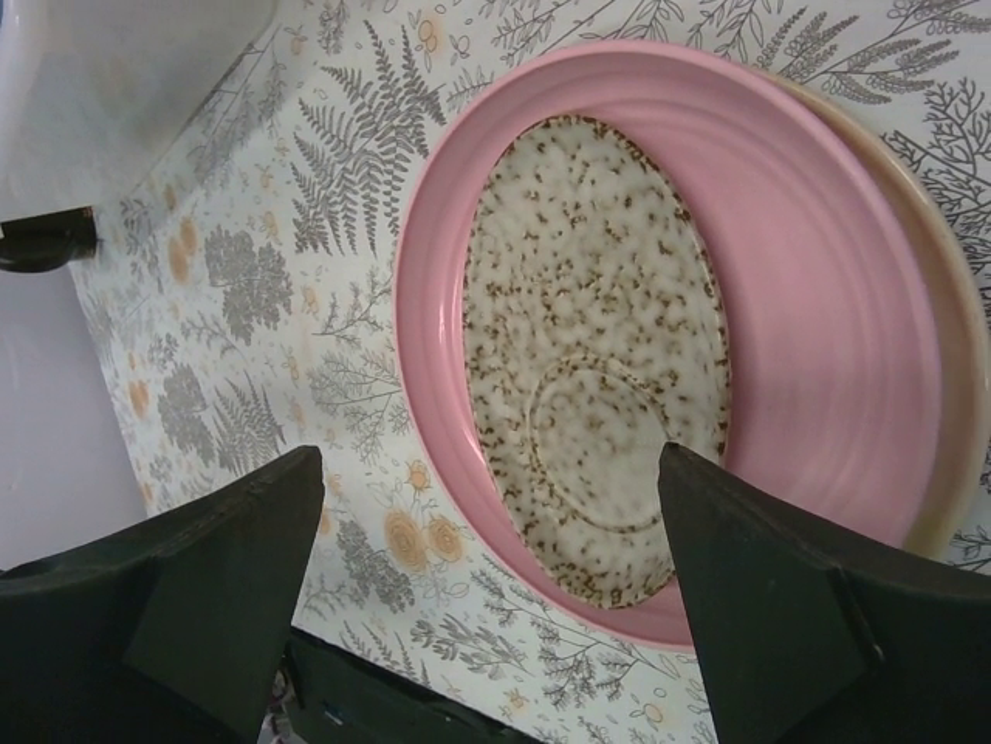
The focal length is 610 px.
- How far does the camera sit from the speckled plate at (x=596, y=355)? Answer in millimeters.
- Roughly 218 millimeters.
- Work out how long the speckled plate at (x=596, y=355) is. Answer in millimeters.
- Roughly 169 millimeters.
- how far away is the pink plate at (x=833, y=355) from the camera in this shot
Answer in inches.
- Roughly 5.9 inches.
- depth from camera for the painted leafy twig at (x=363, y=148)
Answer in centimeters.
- Roughly 30.8 centimeters.
